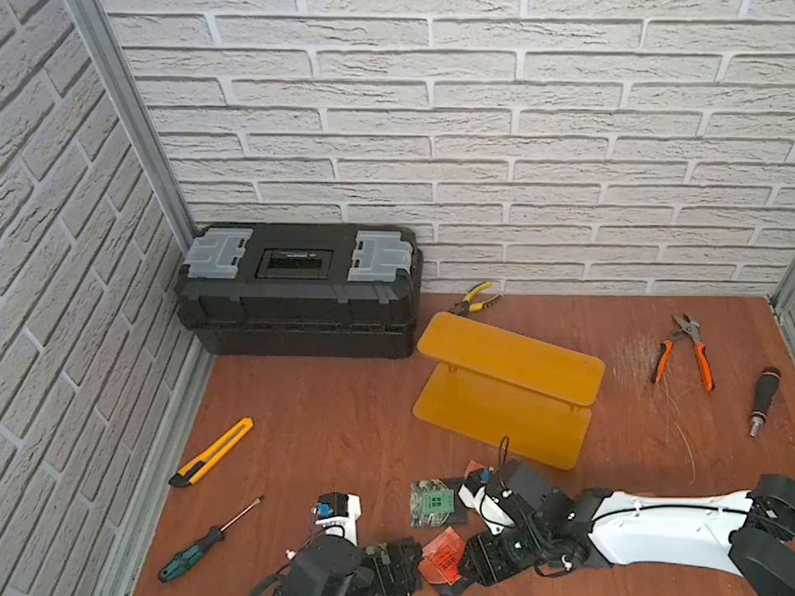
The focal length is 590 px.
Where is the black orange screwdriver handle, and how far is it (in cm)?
(768, 384), 107.8 cm
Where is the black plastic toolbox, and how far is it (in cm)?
(267, 287), 100.7 cm
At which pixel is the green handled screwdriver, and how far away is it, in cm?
(181, 561), 85.8 cm
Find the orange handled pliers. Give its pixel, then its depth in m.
(687, 327), 1.167 m
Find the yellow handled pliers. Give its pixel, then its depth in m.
(466, 305), 1.211 m
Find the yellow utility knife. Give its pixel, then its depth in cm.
(190, 473), 96.1 cm
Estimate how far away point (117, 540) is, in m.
0.94
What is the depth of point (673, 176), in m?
1.06
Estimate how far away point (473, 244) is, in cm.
117.5
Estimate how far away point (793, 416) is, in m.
1.05
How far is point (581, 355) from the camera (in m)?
0.95
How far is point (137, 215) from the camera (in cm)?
99.1
